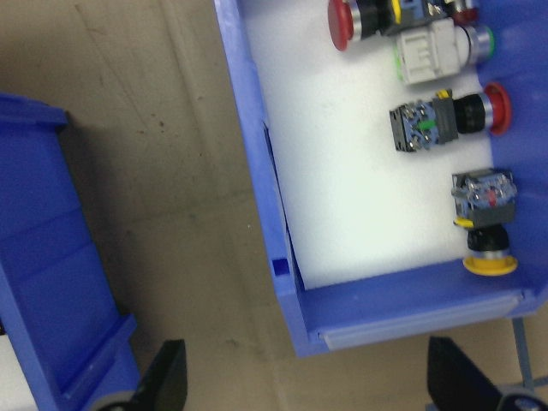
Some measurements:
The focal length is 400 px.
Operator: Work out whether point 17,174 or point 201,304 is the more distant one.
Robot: point 201,304
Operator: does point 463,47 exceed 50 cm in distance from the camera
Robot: no
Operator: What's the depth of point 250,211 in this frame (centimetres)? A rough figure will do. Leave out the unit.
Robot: 35
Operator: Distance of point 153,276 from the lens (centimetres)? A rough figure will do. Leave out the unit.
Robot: 35
